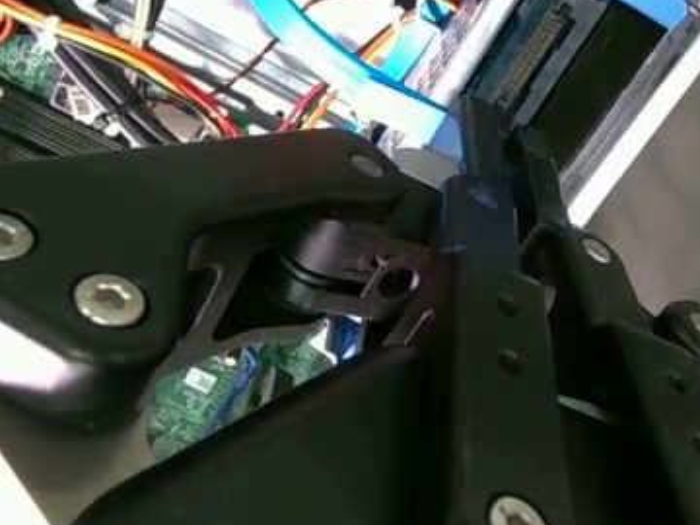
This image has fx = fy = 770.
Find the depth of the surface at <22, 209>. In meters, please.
0.081 meters
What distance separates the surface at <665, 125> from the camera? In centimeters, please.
27.8 centimeters
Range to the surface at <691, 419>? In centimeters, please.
8.4 centimeters
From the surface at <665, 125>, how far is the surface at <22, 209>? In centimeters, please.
25.3 centimeters
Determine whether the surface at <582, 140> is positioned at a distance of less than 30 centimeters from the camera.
Yes
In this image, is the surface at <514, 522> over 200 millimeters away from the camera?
No
